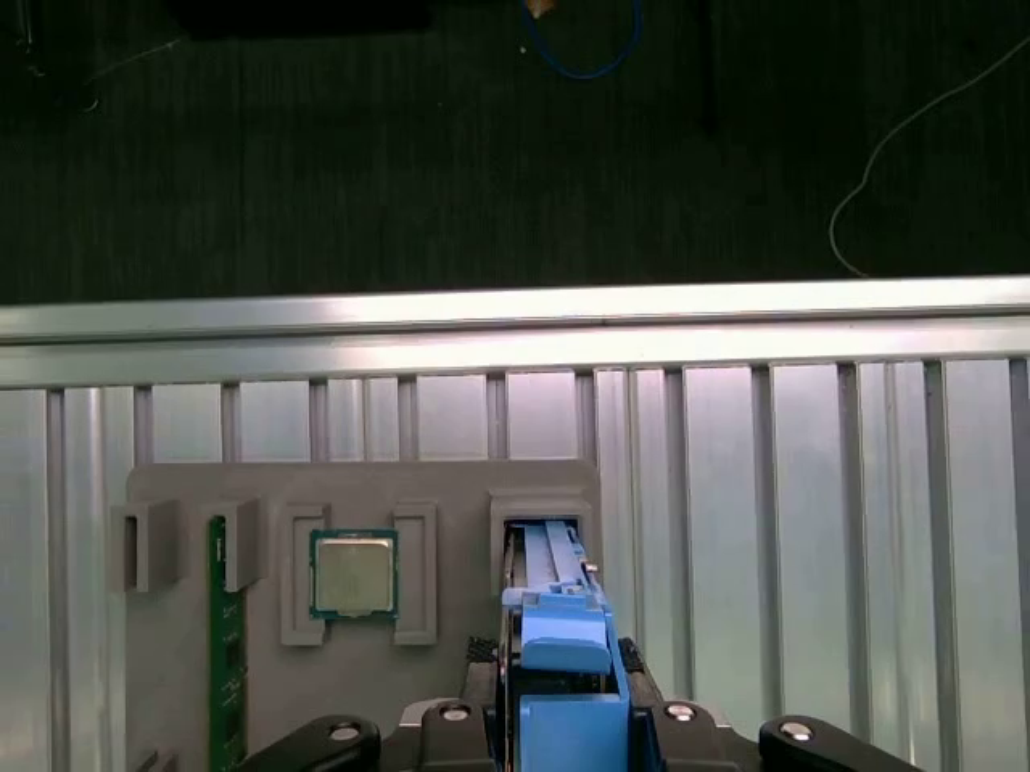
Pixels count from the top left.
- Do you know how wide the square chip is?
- ~3.6 cm.
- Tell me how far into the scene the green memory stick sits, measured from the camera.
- ~25.4 cm.
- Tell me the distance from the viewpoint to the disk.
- ~12.9 cm.
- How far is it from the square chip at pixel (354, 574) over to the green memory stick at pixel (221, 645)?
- ~5.9 cm.
